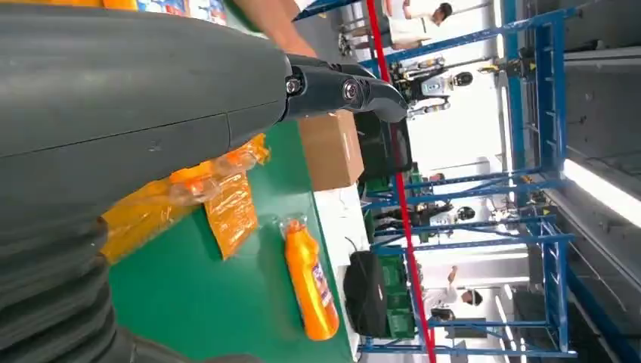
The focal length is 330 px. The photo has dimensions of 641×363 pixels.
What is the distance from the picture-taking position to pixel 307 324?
653mm

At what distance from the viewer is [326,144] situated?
32.30 inches

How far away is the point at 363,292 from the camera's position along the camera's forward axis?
978 millimetres

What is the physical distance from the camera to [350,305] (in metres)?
0.99
